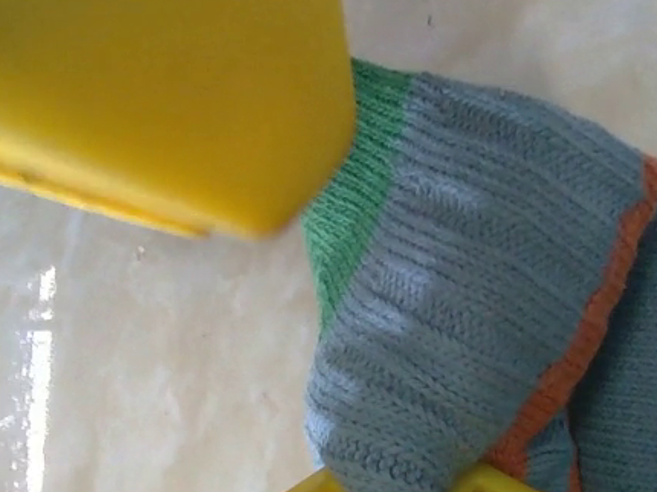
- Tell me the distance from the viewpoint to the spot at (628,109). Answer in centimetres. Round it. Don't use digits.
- Twelve centimetres.
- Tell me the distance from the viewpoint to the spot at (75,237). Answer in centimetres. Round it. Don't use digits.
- Twenty-one centimetres.
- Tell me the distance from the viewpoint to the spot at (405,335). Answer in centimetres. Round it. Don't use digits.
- Eight centimetres.
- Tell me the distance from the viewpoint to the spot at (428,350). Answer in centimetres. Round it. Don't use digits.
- Eight centimetres.
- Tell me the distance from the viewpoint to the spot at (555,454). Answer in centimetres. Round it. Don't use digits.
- Nine centimetres.
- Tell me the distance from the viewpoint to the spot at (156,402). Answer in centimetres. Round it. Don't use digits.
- Sixteen centimetres.
